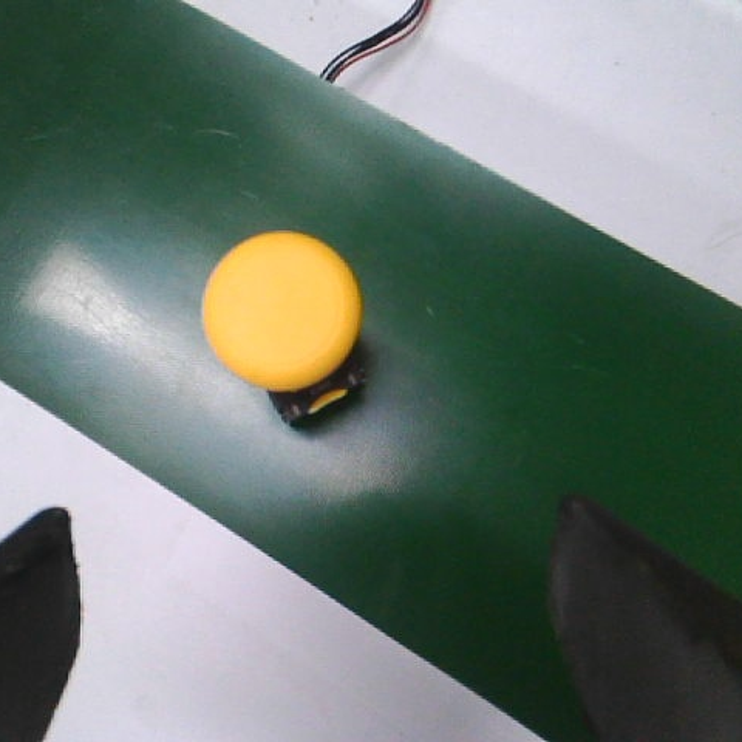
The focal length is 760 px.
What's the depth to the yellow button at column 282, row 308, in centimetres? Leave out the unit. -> 17.5
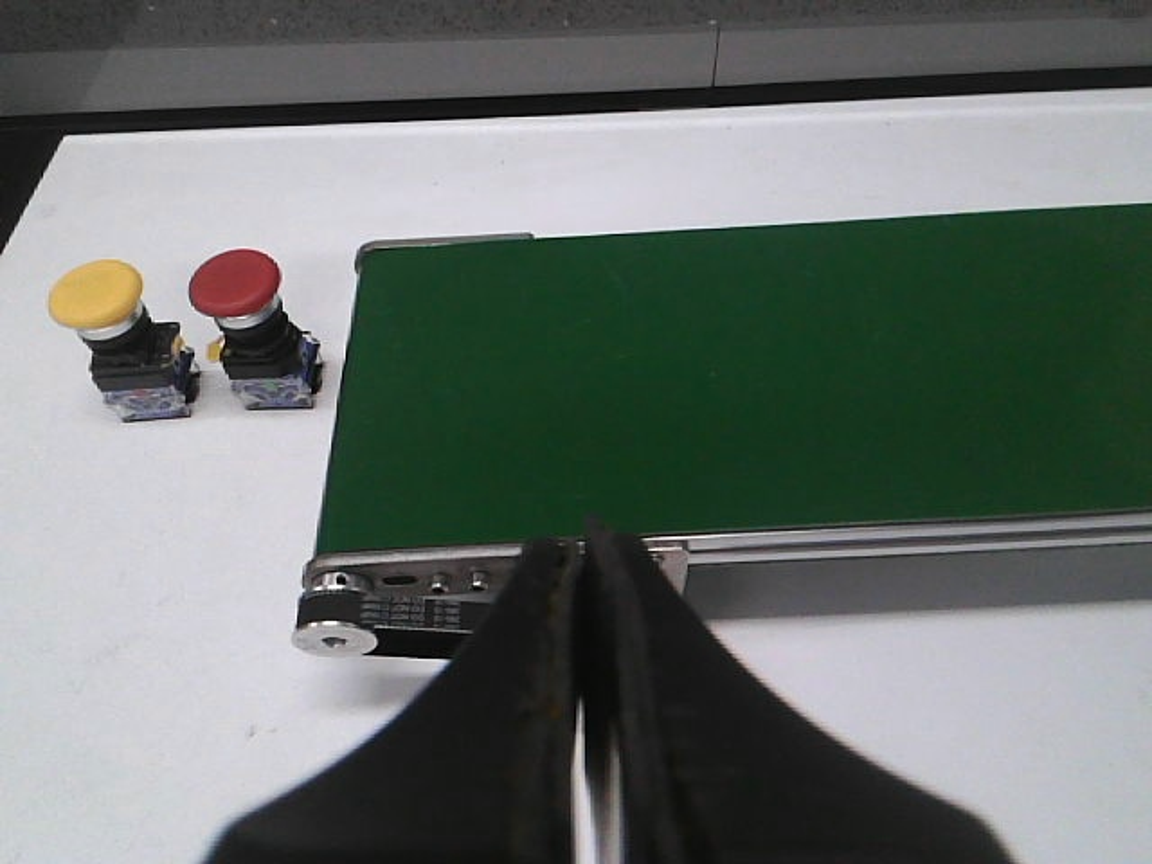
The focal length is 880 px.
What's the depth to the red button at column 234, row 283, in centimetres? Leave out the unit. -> 37.6
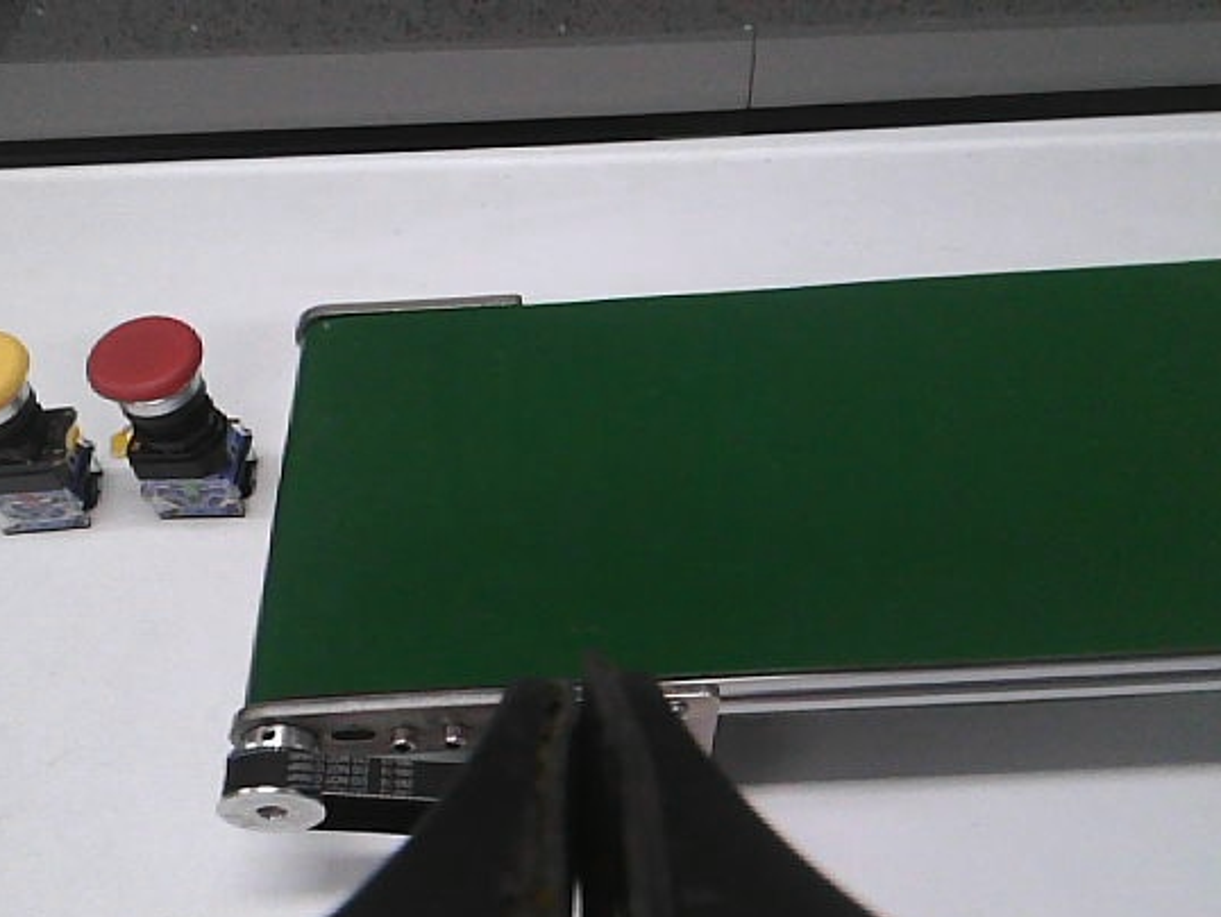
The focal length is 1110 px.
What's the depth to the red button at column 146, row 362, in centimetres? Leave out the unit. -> 37.5
